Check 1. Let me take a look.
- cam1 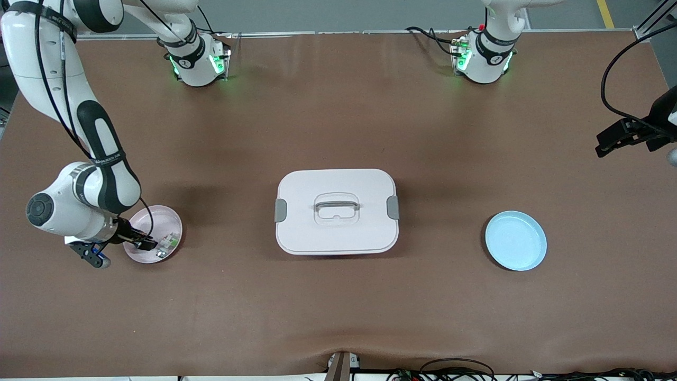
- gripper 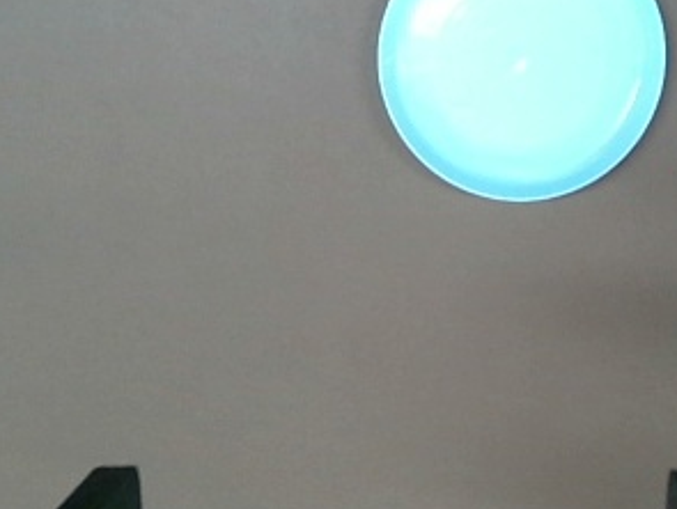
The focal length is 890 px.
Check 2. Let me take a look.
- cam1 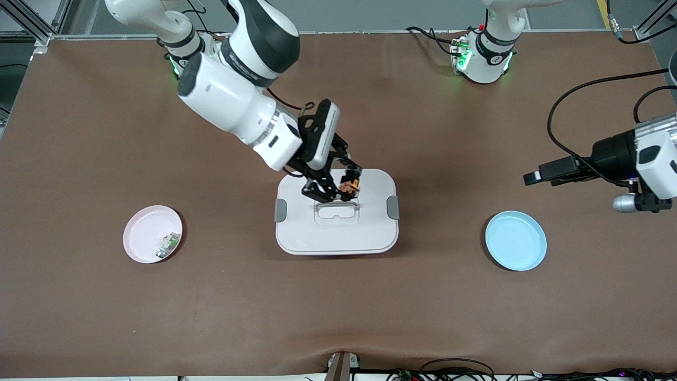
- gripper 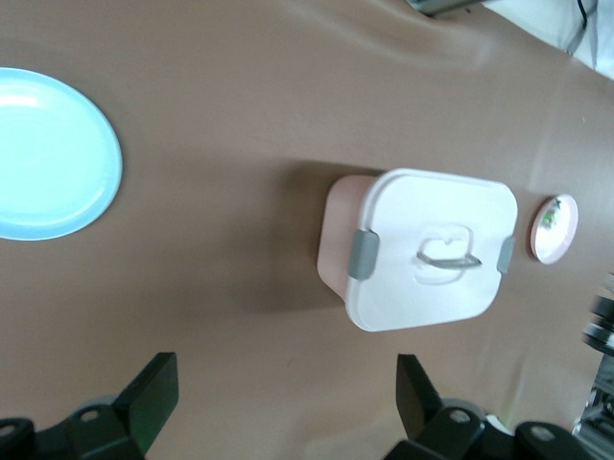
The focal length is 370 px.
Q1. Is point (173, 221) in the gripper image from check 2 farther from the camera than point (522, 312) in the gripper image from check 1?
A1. no

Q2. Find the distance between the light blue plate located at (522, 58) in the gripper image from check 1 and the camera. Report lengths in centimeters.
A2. 56.8

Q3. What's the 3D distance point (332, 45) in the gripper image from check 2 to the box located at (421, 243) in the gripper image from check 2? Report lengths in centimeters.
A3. 32.9

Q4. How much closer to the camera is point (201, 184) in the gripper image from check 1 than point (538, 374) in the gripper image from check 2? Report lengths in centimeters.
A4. 53.3

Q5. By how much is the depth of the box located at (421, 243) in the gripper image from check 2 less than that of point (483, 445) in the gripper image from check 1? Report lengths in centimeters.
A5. 9.3

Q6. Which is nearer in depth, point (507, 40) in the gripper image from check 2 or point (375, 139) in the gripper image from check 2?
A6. point (375, 139) in the gripper image from check 2

